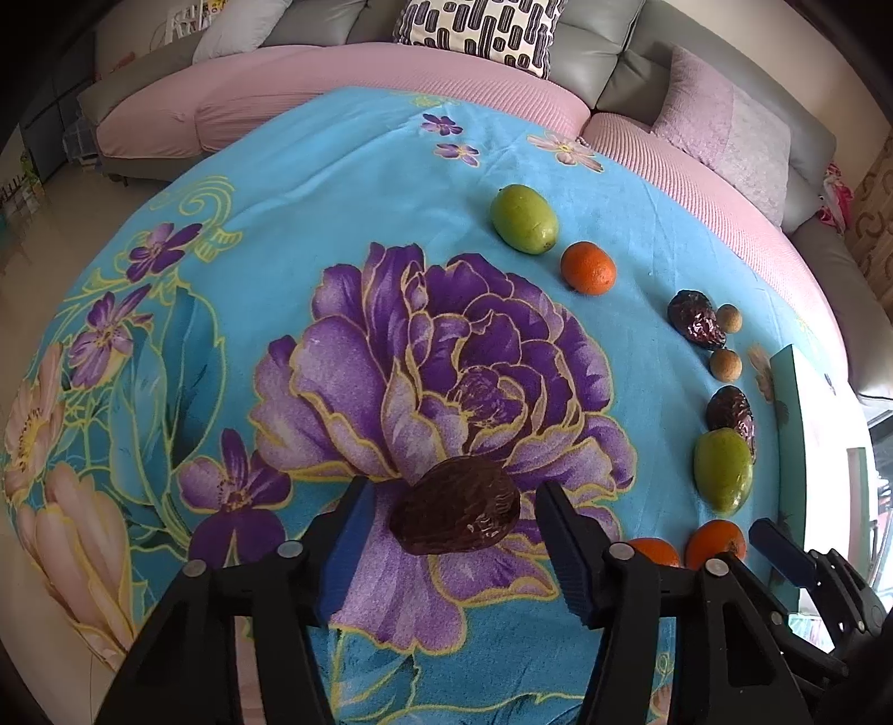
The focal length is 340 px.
Input: Where would you grab the orange at [587, 267], its right or left side, to pull it in toward the middle of the image?
[1] right [2] left
Output: 2
Input: Switching sharp focus from the dark brown wrinkled date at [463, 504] to the orange at [587, 267], should the focus distance move farther or nearer?
[1] nearer [2] farther
Output: 2
Input: To centre the orange at [587, 267] in view, should the wrist camera pan right or left?
[1] right [2] left
Output: 1
Input: If the two objects were slid sideways until they lined up along the camera's line of sight, which would block the other from view, the dark brown wrinkled date or the green fruit at [525, 220]?
[1] the green fruit [2] the dark brown wrinkled date
Output: 2
